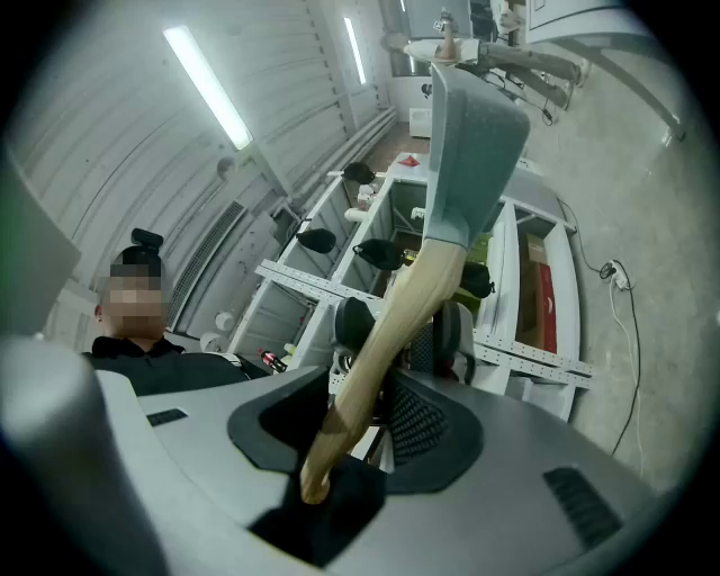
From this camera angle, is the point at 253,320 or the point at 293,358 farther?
the point at 253,320

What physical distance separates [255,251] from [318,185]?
1179 mm

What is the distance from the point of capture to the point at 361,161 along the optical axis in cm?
258.2

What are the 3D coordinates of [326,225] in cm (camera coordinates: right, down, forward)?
(-27.3, -50.9, 136.8)

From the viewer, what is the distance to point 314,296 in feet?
2.789

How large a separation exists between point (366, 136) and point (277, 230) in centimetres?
248.7

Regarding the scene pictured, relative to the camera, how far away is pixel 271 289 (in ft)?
3.398

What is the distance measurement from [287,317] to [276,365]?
0.508m

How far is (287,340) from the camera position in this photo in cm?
130.2

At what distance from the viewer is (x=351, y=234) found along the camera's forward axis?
68.87 inches

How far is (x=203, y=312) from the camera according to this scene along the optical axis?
120.1cm

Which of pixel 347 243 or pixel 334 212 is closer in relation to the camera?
pixel 334 212

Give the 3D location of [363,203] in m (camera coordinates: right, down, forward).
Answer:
(0.036, -0.636, 1.221)

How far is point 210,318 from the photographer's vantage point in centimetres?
127.5

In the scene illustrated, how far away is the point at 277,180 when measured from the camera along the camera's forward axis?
1628 millimetres

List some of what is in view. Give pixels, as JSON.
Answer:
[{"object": "handle", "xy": [394, 339]}]

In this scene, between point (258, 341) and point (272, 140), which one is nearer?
point (258, 341)

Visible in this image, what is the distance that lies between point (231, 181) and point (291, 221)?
0.800 meters
